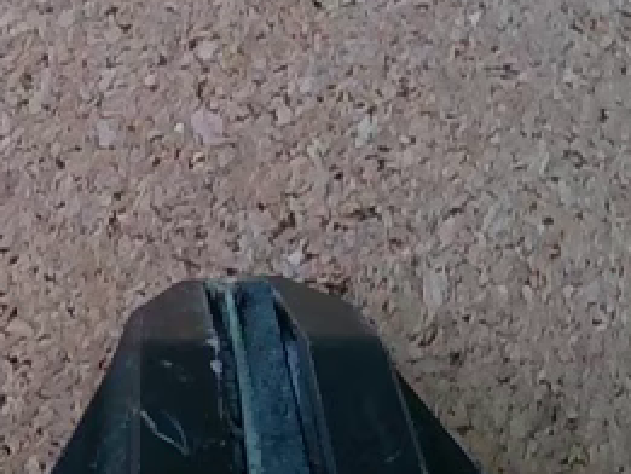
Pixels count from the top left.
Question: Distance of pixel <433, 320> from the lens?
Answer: 11.1 cm.

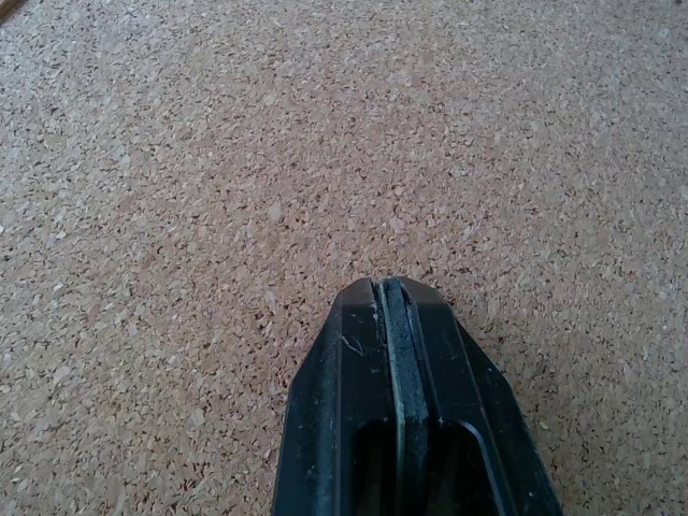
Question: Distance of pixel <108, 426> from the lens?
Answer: 9.1 cm.

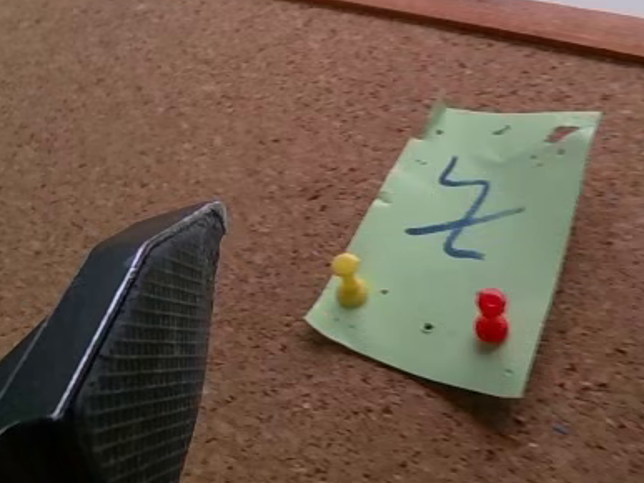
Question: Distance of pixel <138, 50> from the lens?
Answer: 22.0 cm.

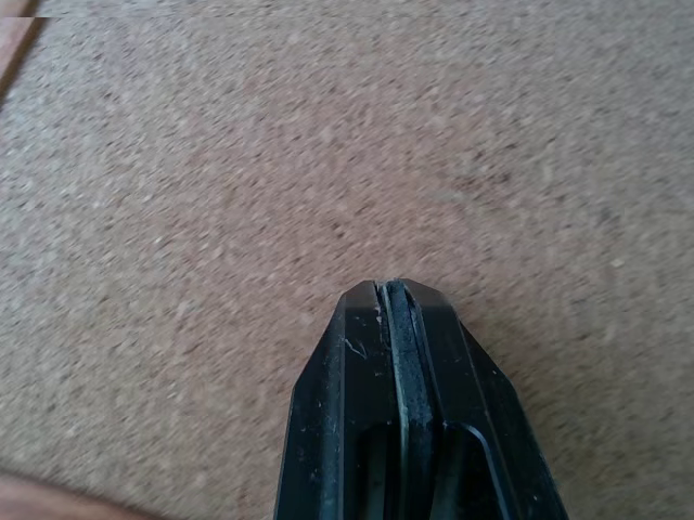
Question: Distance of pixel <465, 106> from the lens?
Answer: 12.2 cm.

